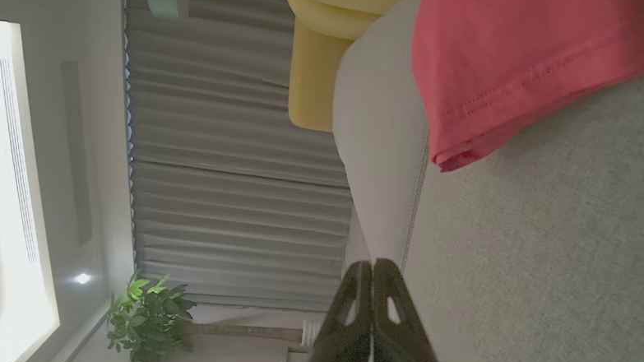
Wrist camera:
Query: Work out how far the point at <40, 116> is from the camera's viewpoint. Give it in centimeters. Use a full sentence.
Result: The estimated depth of the point at <40, 116> from the camera is 318.4 cm.
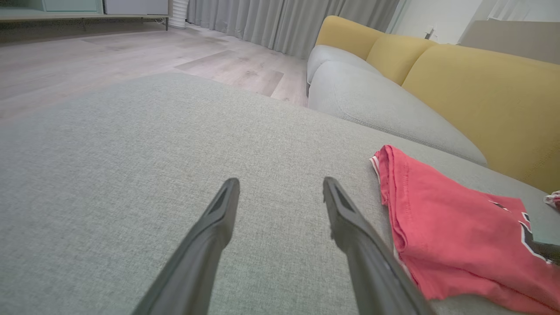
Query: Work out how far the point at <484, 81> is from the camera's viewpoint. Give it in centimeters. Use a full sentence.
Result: The estimated depth of the point at <484, 81> from the camera is 82.8 cm.
